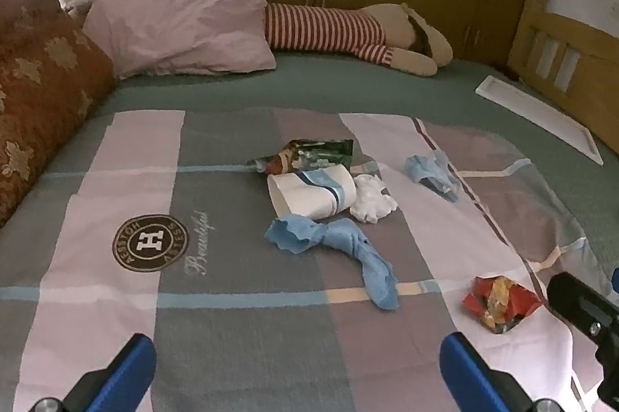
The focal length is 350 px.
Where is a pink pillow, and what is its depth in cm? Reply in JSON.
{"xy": [181, 24], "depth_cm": 65.9}
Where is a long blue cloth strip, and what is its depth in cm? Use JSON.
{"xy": [346, 236], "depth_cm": 34.3}
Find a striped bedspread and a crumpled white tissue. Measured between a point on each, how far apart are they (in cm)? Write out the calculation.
Striped bedspread: pixel (231, 327), depth ≈ 28.1 cm
Crumpled white tissue: pixel (372, 204), depth ≈ 38.8 cm
Gap in the image plane ≈ 18.2 cm
Depth gap = 38.8 - 28.1 = 10.7 cm
Total distance = √(gap in the image plane² + depth gap²) = √(18.2² + 10.7²) = 21.1 cm
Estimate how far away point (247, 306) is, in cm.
29.9
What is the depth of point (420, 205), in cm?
43.3
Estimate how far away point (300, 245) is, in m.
0.346
